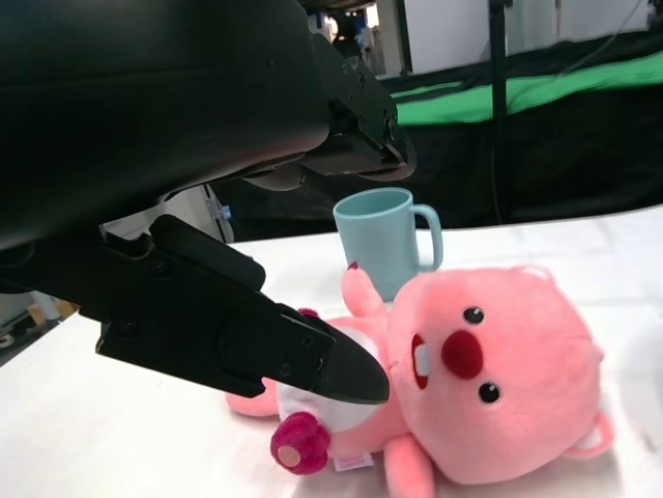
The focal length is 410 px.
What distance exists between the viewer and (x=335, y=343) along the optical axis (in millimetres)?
111

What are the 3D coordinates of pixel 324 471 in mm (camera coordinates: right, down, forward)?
(-8, 137, 251)

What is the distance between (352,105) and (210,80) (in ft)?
0.19

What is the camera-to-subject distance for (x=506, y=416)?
191 mm

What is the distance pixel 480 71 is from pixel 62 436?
3.128 feet

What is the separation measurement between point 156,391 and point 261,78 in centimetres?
34.6

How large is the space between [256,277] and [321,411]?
13.5 centimetres

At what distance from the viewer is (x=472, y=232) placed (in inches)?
20.13

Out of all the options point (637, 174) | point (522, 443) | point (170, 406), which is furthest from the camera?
point (637, 174)

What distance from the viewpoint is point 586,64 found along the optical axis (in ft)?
2.80

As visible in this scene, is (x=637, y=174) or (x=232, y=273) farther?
(x=637, y=174)

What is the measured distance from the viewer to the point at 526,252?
0.44 meters

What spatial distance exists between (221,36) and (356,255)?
35.6cm

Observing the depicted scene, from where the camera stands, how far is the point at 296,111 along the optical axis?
3.35 inches

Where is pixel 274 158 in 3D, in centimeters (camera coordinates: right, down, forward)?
(-1.3, -1.9, 8.5)

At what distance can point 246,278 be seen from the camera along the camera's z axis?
4.07 inches

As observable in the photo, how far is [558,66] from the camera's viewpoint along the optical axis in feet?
2.84

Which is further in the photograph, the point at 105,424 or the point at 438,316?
the point at 105,424

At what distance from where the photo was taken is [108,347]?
0.271 feet

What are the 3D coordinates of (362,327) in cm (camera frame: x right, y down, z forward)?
(1.5, 4.7, 24.9)

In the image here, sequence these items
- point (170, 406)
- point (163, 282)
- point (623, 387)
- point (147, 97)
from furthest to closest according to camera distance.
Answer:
point (170, 406) → point (623, 387) → point (163, 282) → point (147, 97)

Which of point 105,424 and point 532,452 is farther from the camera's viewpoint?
point 105,424

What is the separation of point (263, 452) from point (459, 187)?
62.9cm
